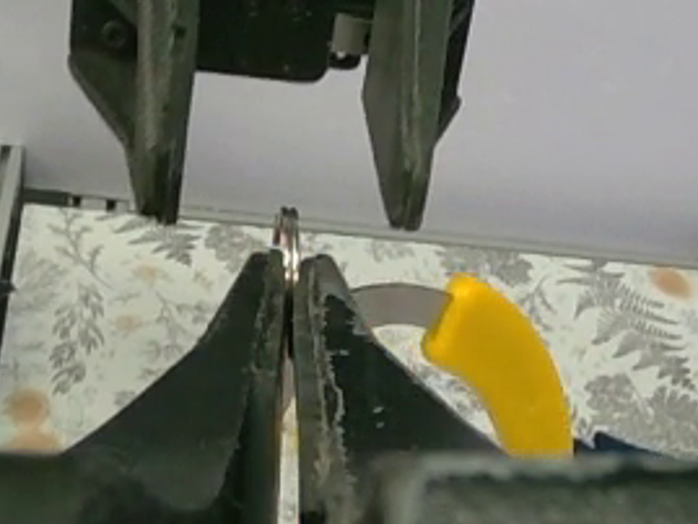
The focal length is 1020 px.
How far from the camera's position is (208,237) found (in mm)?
844

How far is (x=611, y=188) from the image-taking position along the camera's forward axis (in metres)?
0.993

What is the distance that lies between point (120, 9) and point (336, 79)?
662mm

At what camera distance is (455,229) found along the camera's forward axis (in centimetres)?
100.1

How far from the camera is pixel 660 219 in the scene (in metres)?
1.032

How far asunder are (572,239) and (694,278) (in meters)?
0.122

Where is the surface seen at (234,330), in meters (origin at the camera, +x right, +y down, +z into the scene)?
(-0.013, 0.007, 0.113)

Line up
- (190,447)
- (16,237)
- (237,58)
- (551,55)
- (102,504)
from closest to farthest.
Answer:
(102,504) → (190,447) → (237,58) → (16,237) → (551,55)

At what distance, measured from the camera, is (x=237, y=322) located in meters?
0.115

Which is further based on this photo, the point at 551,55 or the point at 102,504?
the point at 551,55

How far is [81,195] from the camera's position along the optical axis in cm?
87.5

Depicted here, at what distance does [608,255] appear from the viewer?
99.5 cm

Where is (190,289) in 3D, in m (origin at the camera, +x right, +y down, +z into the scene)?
(-0.123, 0.020, 0.793)

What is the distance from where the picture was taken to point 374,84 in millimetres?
201

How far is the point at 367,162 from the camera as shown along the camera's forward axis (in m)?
0.925

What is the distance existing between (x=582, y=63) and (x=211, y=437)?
860 mm

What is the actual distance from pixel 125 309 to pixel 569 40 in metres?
0.441

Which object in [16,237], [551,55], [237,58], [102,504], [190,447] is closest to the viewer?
[102,504]

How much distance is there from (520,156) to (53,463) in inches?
36.97

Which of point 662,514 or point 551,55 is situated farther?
point 551,55

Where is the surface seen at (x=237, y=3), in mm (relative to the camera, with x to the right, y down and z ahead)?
(-26, -60, 229)

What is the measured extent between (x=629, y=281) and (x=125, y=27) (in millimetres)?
788

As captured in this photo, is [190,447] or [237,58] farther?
[237,58]
